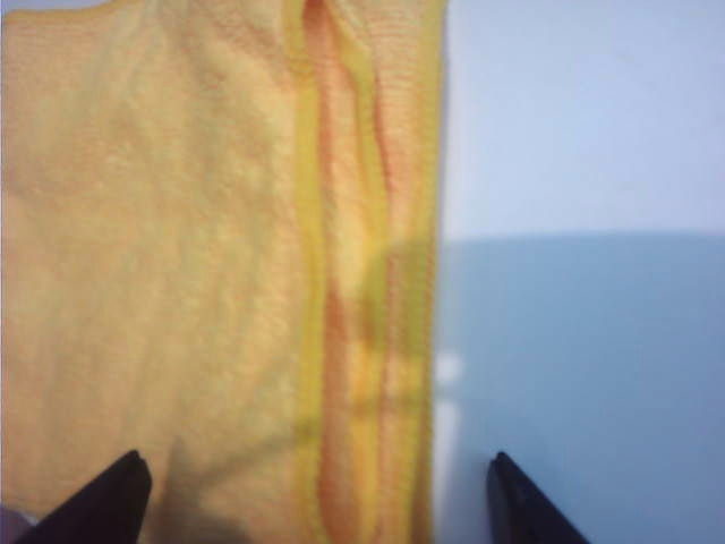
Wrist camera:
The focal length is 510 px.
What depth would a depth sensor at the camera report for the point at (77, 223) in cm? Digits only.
15.4

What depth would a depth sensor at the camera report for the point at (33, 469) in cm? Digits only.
13.7

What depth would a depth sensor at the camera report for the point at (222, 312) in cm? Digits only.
11.9

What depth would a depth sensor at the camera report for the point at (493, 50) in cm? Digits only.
12.4

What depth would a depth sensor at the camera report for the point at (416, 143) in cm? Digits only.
11.6

